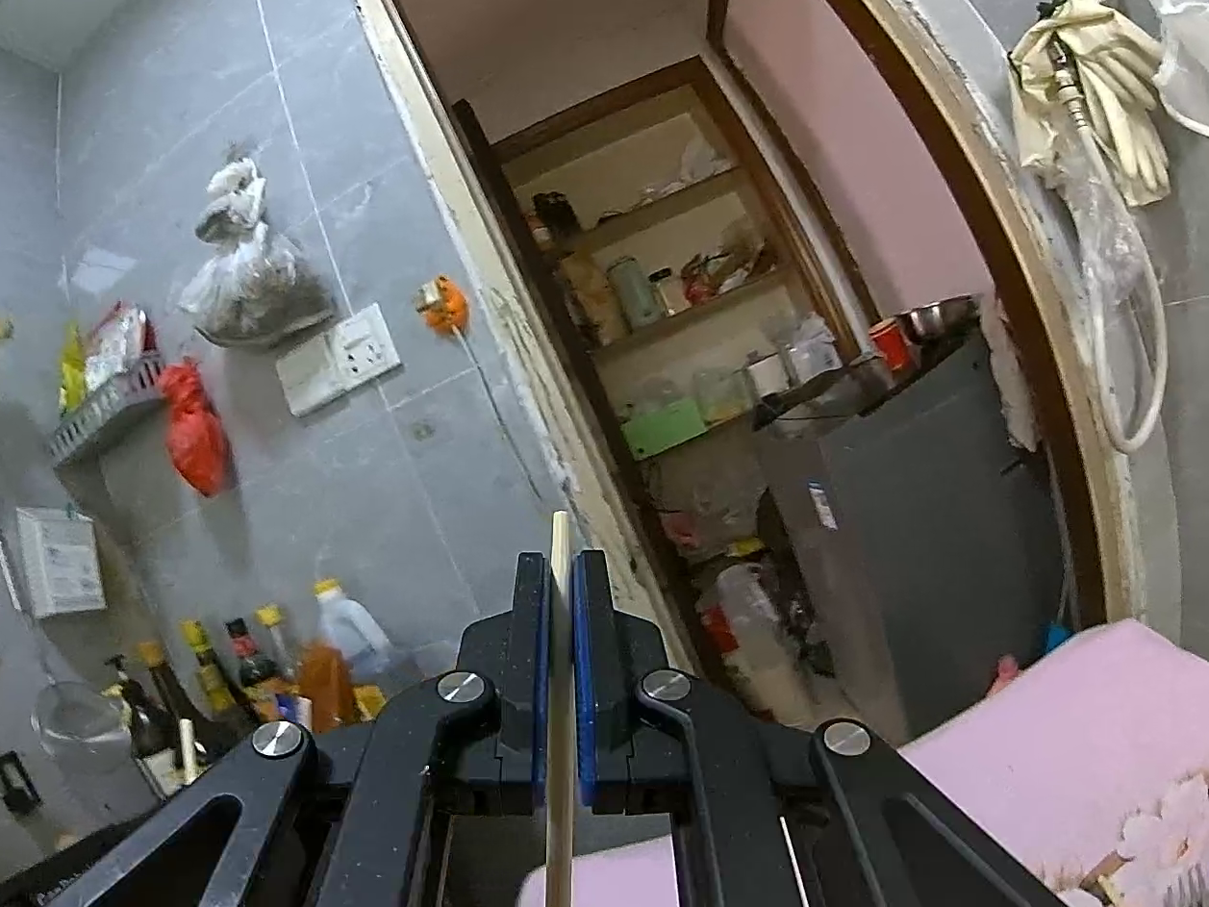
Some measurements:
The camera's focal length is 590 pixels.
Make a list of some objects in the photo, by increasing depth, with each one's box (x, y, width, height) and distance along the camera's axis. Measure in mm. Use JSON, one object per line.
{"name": "clear plastic bag", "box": [177, 221, 155, 126], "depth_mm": 641}
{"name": "white plastic basket", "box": [47, 351, 117, 115], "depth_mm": 671}
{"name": "red plastic bag", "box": [158, 358, 72, 138], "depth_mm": 685}
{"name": "white wall socket", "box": [275, 304, 126, 112], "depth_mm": 709}
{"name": "gray refrigerator", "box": [756, 329, 307, 415], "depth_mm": 930}
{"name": "metal bowl", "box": [896, 295, 81, 50], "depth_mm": 1031}
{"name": "clear plastic bag", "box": [783, 314, 60, 71], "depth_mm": 1739}
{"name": "clear plastic bag", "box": [678, 138, 55, 48], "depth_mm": 1871}

